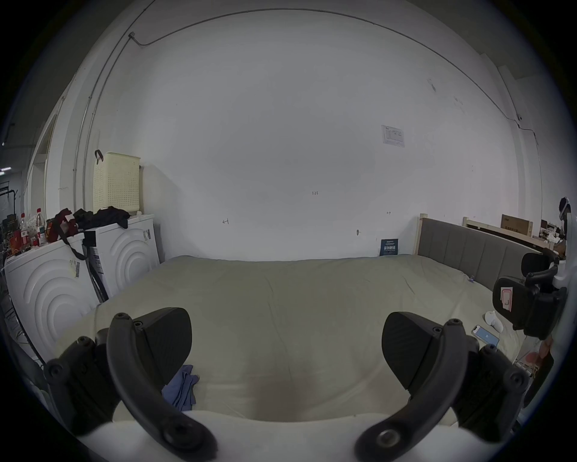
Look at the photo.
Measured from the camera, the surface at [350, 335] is 46.5 cm away.
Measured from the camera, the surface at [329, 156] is 110.2 cm away.
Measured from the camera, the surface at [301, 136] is 107.0 cm away.
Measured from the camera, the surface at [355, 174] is 112.9 cm away.
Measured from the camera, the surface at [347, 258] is 116.5 cm away.
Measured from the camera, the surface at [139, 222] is 86.9 cm away.
